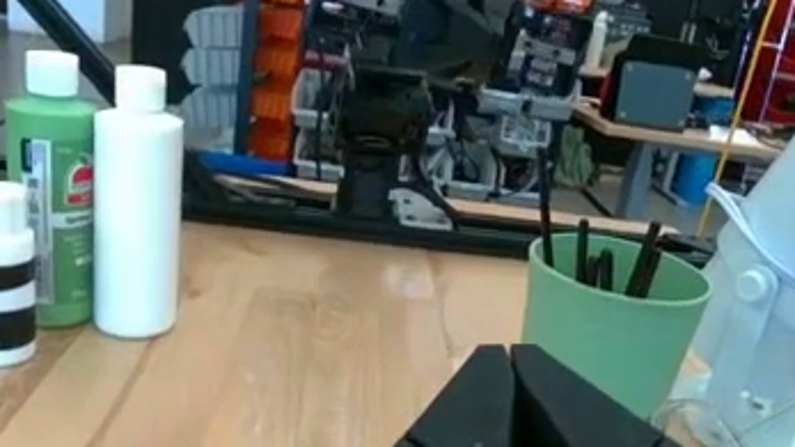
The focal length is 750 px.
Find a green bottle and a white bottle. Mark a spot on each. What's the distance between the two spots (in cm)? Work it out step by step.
Green bottle: at (49, 115), depth ≈ 40.1 cm
White bottle: at (136, 131), depth ≈ 41.7 cm
Difference in the image plane ≈ 4.1 cm
Depth difference = 41.7 − 40.1 = 1.6 cm
Distance = √(difference in the image plane² + depth difference²) = √(4.1² + 1.6²) = 4.4 cm
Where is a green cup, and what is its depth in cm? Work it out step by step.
Location: (619, 335)
Opposite edges: (530, 283), (686, 349)
Span in the image = √((686 − 530)² + (349 − 283)²) = 169 px
Physical span ≈ 7.5 cm
Depth = focal length × physical span ÷ span in the image = 750 × 7.5 ÷ 169 = 33.3 cm
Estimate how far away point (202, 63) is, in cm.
256.8
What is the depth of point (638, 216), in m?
2.62
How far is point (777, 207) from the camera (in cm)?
40.0
